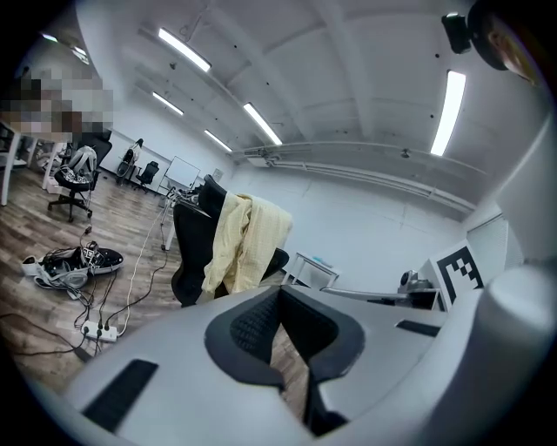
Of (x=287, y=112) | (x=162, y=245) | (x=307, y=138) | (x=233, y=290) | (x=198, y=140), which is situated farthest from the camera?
(x=198, y=140)

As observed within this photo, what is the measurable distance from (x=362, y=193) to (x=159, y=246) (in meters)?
3.879

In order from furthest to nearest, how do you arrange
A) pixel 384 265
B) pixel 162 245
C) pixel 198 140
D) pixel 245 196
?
pixel 198 140 → pixel 384 265 → pixel 162 245 → pixel 245 196

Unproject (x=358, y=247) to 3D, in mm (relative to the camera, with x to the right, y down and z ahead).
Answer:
(1630, 516, 2406)

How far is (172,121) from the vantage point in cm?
321.1

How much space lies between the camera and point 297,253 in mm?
2318

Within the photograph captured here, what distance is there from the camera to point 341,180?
2.992 metres

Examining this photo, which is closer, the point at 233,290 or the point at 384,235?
the point at 233,290

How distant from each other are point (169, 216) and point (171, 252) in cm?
183.4

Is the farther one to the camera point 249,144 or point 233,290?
point 249,144

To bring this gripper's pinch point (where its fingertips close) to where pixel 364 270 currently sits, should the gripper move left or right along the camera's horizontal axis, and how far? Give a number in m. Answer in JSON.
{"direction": "right", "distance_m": 1.679}

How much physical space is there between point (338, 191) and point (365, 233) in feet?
3.927

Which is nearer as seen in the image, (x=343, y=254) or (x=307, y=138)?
(x=343, y=254)

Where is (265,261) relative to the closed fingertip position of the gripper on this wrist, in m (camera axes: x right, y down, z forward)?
(-0.036, 0.040, 0.194)

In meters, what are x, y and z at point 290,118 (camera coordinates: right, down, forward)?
(0.315, -2.622, 2.817)

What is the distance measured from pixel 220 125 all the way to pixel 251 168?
6.583 feet

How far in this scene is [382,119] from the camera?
174.8cm

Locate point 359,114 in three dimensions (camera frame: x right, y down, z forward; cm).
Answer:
(162.0, -213.4, 190.8)

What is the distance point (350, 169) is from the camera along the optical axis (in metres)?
2.370

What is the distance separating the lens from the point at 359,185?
2.729 m

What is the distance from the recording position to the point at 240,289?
0.907ft

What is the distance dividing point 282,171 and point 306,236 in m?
2.351

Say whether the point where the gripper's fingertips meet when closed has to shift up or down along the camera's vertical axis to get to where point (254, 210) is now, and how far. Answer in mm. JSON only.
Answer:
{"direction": "up", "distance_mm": 82}

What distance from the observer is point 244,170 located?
5387 millimetres

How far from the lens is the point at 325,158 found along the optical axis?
315.3 cm

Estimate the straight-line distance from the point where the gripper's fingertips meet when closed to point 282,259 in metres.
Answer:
0.418

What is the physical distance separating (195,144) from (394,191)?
649.9 cm
